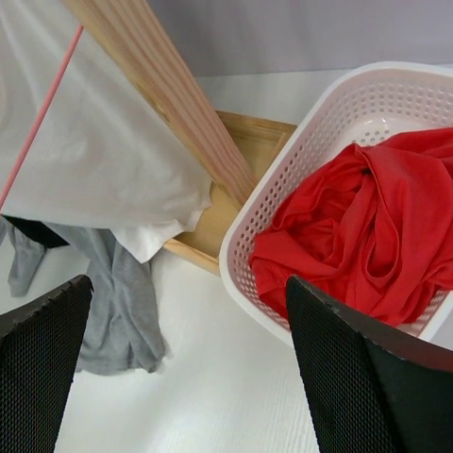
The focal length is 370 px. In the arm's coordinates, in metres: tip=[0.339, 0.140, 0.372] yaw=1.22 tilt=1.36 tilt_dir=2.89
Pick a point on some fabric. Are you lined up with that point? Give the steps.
Fabric: at (391, 224)
Going straight down, the gripper lands at: (316, 368)
Gap right in the image: about 0.106 m
Gap up in the image: about 0.123 m
Image right, in the arm's axes = (cos(yaw), sin(yaw)) = (cos(1.22), sin(1.22)) = (0.344, 0.939)
Image up, in the arm's axes = (-sin(yaw), cos(yaw)) = (-0.939, 0.344)
Move = gap right * image right + gap up * image up = 0.106 * (0.344, 0.939) + 0.123 * (-0.939, 0.344) = (-0.079, 0.142) m
New position = tip + move = (0.339, 0.140) + (-0.079, 0.142) = (0.260, 0.282) m
Length of the move = sqrt((-0.079)^2 + 0.142^2) = 0.162 m
Lined up (within 0.02 m)? 0.162 >= 0.02, so no
